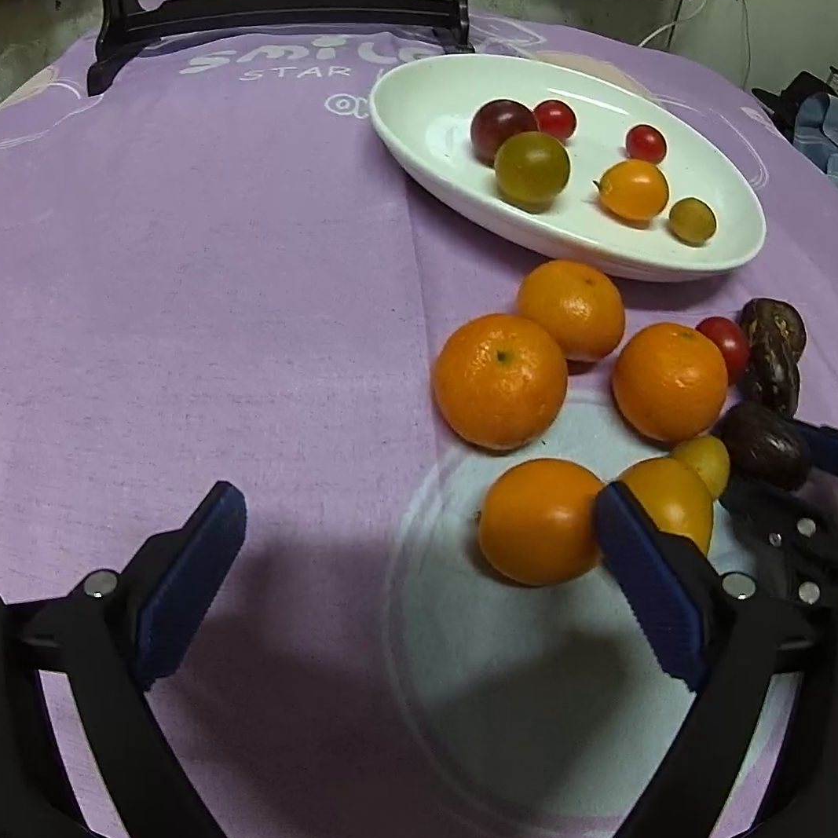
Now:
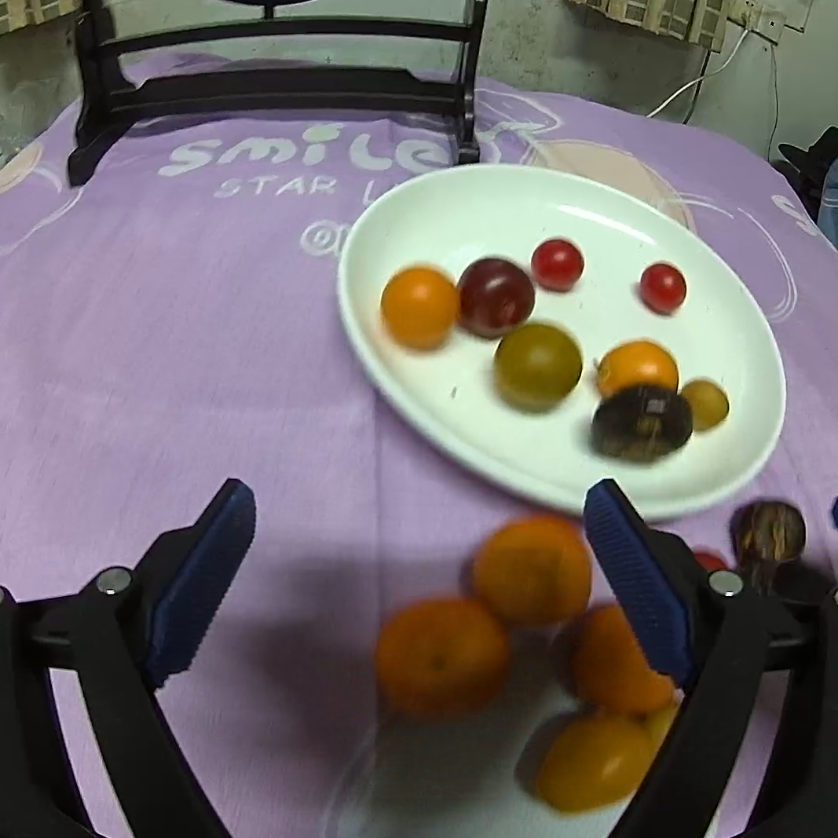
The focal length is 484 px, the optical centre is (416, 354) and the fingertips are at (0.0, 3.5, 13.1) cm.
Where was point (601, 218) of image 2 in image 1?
[588, 99]
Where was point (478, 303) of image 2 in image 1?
[490, 134]
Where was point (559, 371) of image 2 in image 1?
[559, 167]
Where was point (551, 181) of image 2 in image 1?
[542, 68]
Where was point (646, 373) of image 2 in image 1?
[641, 182]
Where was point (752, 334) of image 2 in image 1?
[729, 186]
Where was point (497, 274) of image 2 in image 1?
[506, 111]
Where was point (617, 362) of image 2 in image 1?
[615, 176]
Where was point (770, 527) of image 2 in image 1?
[772, 317]
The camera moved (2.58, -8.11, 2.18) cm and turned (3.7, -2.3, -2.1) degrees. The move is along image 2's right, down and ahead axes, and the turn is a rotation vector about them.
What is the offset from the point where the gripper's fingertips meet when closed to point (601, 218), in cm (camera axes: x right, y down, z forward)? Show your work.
Match in image 1: (588, 99)
Lens distortion: too large to triangulate
Estimated depth: about 31.7 cm
Right of the camera: about 13.1 cm
Down from the camera: about -9.6 cm
Offset = (right, down, depth) - fingertips = (13.1, -9.6, 31.7) - (0.0, 3.5, 13.1) = (13.1, -13.1, 18.6) cm
Would closing now pinch that exact spot? no
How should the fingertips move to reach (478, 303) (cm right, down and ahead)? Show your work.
Match in image 1: (490, 134)
Lens distortion: too large to triangulate
Estimated depth: about 22.5 cm
Right of the camera = (x - centre x) * depth / focal length = (478 - 416) * 22.5 / 484 = 2.9 cm
Down from the camera = (y - centre y) * depth / focal length = (303 - 354) * 22.5 / 484 = -2.4 cm
Offset = (right, down, depth) - fingertips = (2.9, -2.4, 22.5) - (0.0, 3.5, 13.1) = (2.9, -5.9, 9.4) cm
Would closing now pinch that exact spot? no
